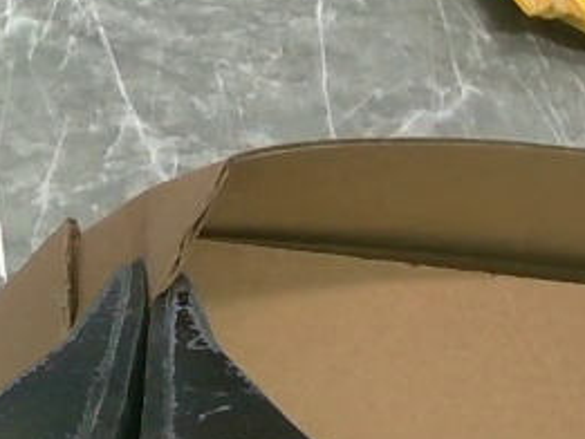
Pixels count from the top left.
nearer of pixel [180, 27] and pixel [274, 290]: Pixel [274, 290]
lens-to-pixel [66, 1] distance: 44.9 cm
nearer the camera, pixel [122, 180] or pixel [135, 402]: Pixel [135, 402]
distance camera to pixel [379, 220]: 19.4 cm
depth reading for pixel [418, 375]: 21.2 cm
